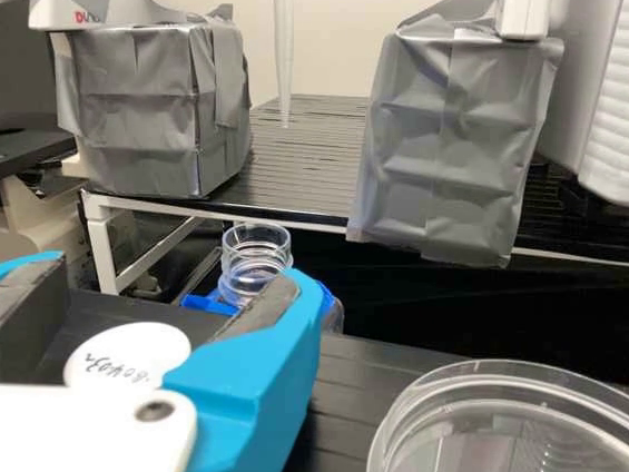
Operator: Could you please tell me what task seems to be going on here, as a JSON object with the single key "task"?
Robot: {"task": "laboratory work, possibly handling liquids or samples"}
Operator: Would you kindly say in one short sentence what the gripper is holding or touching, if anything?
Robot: The gripper does not appear to be holding anything.
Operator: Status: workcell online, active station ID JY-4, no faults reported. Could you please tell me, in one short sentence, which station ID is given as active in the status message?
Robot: The active station ID is JY-4.
Operator: Measure the spot at (123, 360) to pixel (342, 383), straight line. Give it in millimetres. A rough figure will do. Answer in a sentence.
Robot: A string stretched from the spot at (123, 360) to pixel (342, 383) would measure 77 millimetres.
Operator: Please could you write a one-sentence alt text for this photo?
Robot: A close view of blue gripper jaws in front of clear containers and two grey-wrapped objects.
Operator: Does pixel (381, 223) lie farther from the camera than pixel (453, 403)?
Robot: yes
Operator: Where along the depth axis is the spot at (123, 360), counting from the camera? Give it in millimetres. A rough figure will do. Answer in a sentence.
Robot: The distance between the camera and the spot at (123, 360) comes out to 150 millimetres.
Operator: Compared with pixel (214, 247), is pixel (186, 17) farther from the camera?
Robot: no
